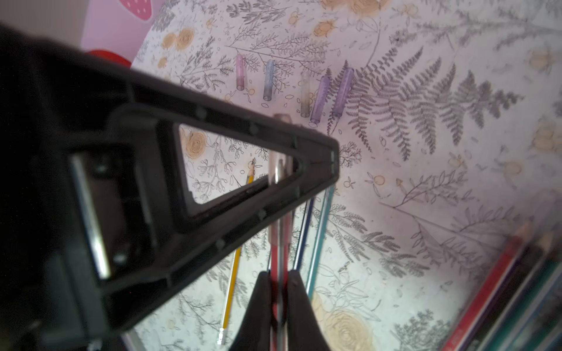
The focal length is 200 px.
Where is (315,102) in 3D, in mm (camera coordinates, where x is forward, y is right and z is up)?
(212, 40, 70)

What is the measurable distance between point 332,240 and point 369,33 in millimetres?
200

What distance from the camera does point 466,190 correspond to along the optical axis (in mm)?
152

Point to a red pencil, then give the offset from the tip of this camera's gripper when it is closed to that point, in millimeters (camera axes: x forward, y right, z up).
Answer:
(274, 243), offset (-3, -2, 20)

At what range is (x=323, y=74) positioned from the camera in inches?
8.58

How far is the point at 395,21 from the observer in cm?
19.7

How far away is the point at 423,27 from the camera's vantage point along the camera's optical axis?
0.186 m

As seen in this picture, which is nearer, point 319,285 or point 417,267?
point 417,267

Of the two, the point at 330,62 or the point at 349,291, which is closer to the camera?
the point at 349,291

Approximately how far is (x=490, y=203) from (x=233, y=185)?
0.229m

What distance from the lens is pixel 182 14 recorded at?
1.125ft

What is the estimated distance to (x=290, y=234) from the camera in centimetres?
9.4

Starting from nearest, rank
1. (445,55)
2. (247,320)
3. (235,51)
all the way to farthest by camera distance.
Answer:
(247,320), (445,55), (235,51)

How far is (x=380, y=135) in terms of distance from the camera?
0.602ft

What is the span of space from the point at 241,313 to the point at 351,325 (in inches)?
4.26

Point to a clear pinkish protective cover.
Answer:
[278, 157]

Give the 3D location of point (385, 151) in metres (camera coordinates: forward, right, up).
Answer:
(0.179, 0.098, 0.018)

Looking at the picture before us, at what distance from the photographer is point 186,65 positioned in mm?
314

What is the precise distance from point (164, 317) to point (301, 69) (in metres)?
0.324
